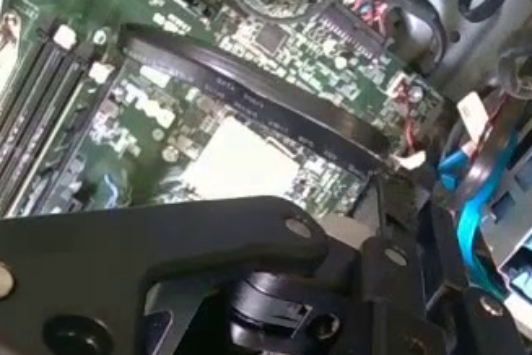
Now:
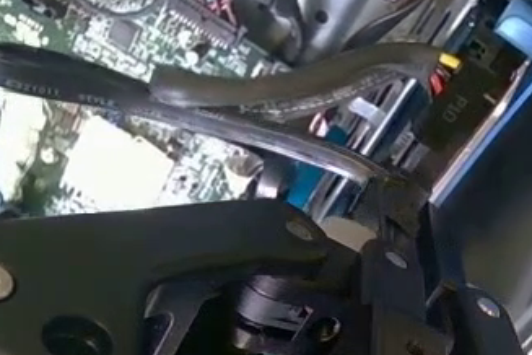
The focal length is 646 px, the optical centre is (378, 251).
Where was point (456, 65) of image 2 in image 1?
out of view
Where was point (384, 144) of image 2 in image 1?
out of view
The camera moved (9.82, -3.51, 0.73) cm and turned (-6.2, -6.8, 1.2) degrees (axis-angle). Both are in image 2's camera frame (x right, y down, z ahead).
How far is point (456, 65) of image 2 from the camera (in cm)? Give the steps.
In image 1: out of view, so can't triangulate
Depth by eye: about 15.1 cm
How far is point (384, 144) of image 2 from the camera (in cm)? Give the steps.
In image 1: out of view, so can't triangulate
Depth by eye: about 17.7 cm
